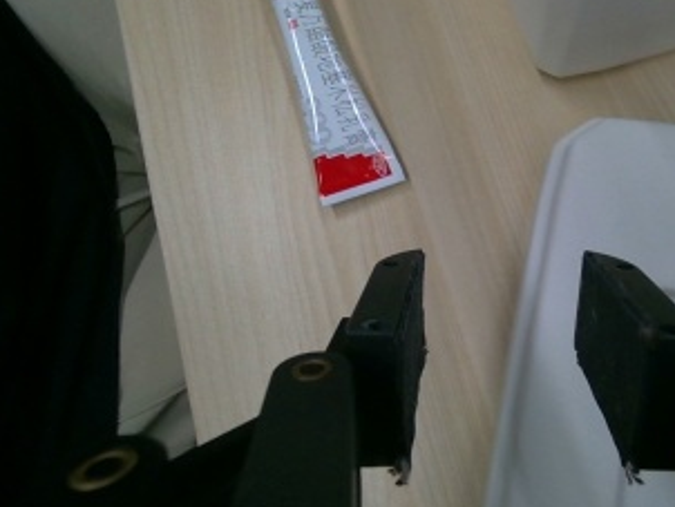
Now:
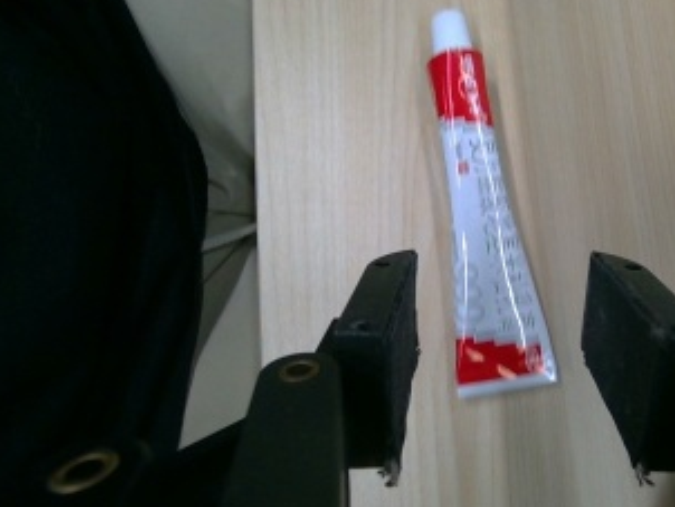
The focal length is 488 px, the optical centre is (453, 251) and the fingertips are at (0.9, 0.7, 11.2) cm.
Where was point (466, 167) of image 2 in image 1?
[295, 23]
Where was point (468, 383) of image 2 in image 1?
[332, 193]
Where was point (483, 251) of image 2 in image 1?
[321, 84]
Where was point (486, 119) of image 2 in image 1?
out of view
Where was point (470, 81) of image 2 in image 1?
out of view
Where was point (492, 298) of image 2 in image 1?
[335, 120]
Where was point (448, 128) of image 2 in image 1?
out of view
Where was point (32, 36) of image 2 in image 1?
out of view
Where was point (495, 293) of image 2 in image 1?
[337, 116]
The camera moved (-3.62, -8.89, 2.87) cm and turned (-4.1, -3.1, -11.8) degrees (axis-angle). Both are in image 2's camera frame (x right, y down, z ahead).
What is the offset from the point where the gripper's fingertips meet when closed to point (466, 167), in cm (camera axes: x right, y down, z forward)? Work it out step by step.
Match in image 1: (295, 23)
Lens distortion: small
Corrected for the turn = (295, 23) rotated by (4.1, 3.1, 11.8) degrees = (372, -43)
Parallax in y = -43 - 167 = -210 px
Pixels from centre = -43 - 251 = -294 px
Depth = (focal length * move down - pixels from centre * move ahead) / parallax = (488 * (-8.89) - (-294) * 2.87) / (-210) = (-4338.32 - (-843.78)) / (-210) = -3494.54 / (-210) = 16.6 cm
Right of the camera = (x - centre x) * depth / focal length = (466 - 453) * 16.6 / 488 = 0.4 cm
Down from the camera = (y - centre y) * depth / focal length = (167 - 251) * 16.6 / 488 = -2.9 cm
Offset = (right, down, depth) - fingertips = (0.4, -2.9, 16.6) - (0.9, 0.7, 11.2) = (-0.5, -3.6, 5.4) cm
Would the fingertips close on that exact spot? no
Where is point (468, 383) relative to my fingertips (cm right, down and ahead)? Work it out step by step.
Match in image 1: (332, 193)
Lens distortion: small
Corrected for the turn = (332, 193) rotated by (4.1, 3.1, 11.8) degrees = (376, 137)
Parallax in y = 137 - 383 = -246 px
Pixels from centre = 137 - 251 = -114 px
Depth = (focal length * move down - pixels from centre * move ahead) / parallax = (488 * (-8.89) - (-114) * 2.87) / (-246) = (-4338.32 - (-327.18)) / (-246) = -4011.14 / (-246) = 16.3 cm
Right of the camera = (x - centre x) * depth / focal length = (468 - 453) * 16.3 / 488 = 0.5 cm
Down from the camera = (y - centre y) * depth / focal length = (383 - 251) * 16.3 / 488 = 4.4 cm
Offset = (right, down, depth) - fingertips = (0.5, 4.4, 16.3) - (0.9, 0.7, 11.2) = (-0.4, 3.7, 5.1) cm
Would the fingertips close on that exact spot? no
